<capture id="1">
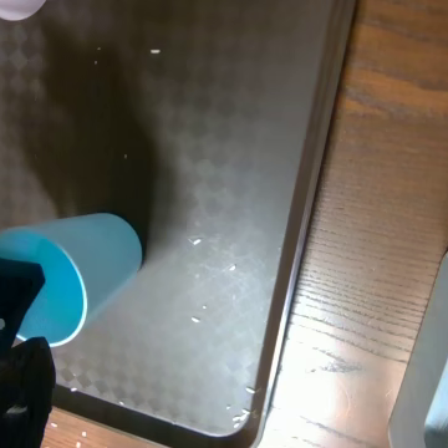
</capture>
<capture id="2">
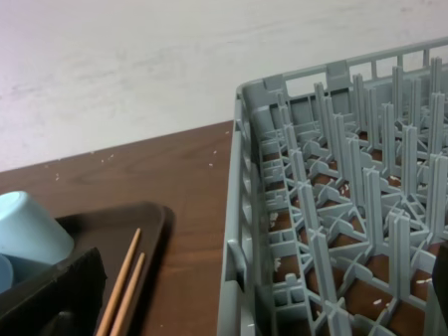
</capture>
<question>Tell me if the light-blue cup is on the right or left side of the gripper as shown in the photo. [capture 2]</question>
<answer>left</answer>
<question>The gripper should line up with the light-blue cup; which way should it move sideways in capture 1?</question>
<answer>left</answer>
